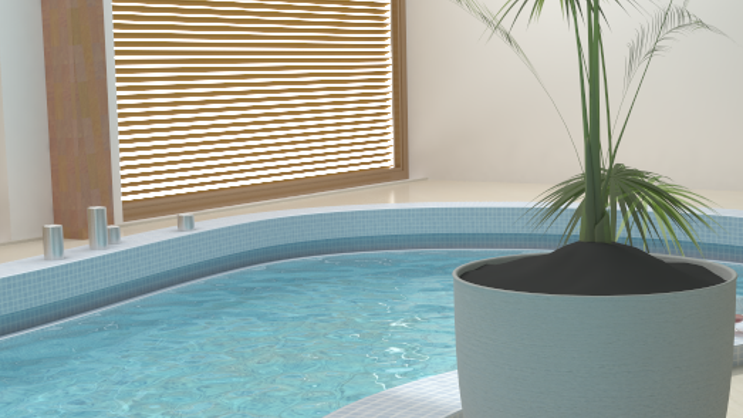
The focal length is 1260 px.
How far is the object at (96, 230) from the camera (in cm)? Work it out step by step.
Edge pixels: (96, 205), (98, 249)
Physical size ≈ 27.0 cm
Size in pixels = sqrt((98 - 96)^2 + (249 - 205)^2) = 44 px
Depth = focal length * physical size / size in pixels = 1260 * 27.0 / 44 = 773.2 cm
